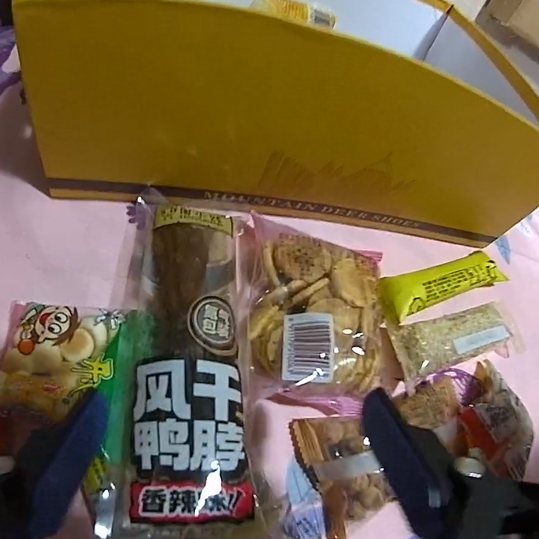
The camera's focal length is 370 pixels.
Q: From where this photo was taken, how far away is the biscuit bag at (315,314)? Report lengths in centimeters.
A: 16.2
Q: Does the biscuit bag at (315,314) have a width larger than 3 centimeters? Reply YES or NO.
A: YES
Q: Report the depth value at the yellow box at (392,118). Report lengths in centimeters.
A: 14.3
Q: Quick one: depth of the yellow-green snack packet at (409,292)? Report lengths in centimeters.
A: 18.7
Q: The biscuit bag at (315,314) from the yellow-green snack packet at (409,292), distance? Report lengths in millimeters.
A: 66
